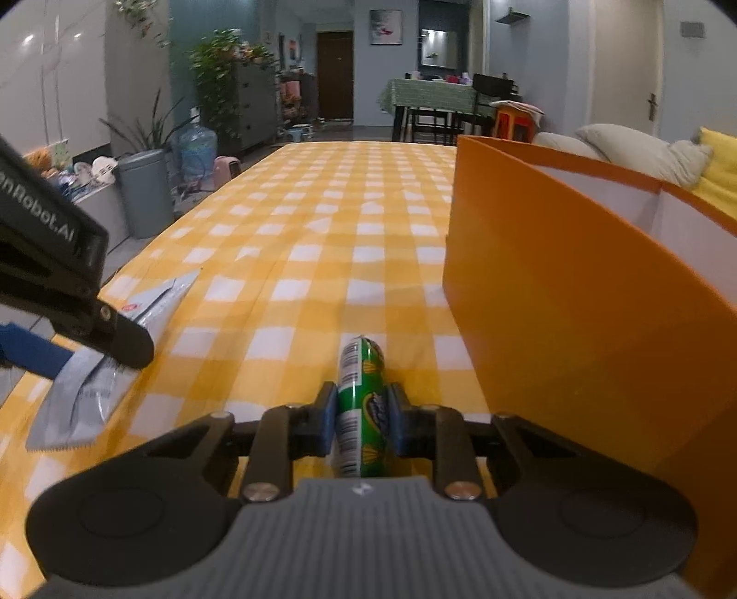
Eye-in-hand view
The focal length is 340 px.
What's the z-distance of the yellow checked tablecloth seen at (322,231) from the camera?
33.5 centimetres
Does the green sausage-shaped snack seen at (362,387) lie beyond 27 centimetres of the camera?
no
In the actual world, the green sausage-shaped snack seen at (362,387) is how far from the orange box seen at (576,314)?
7.9 centimetres
